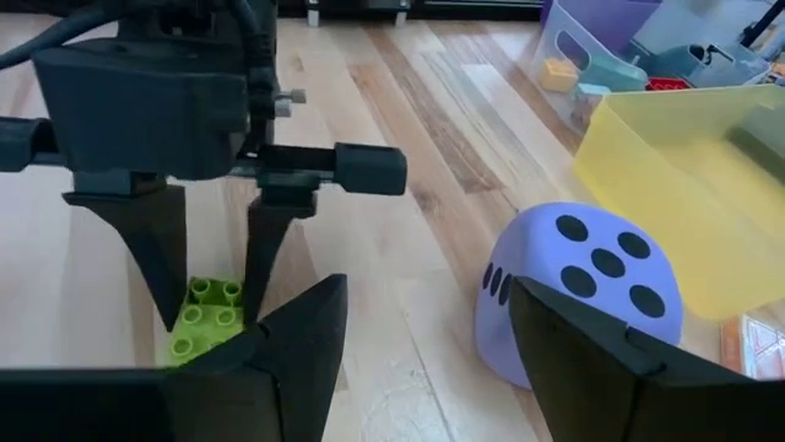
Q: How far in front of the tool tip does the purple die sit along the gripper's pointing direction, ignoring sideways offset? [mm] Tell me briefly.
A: Around 81 millimeters forward.
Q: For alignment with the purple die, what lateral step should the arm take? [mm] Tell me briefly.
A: Approximately 74 millimeters right.
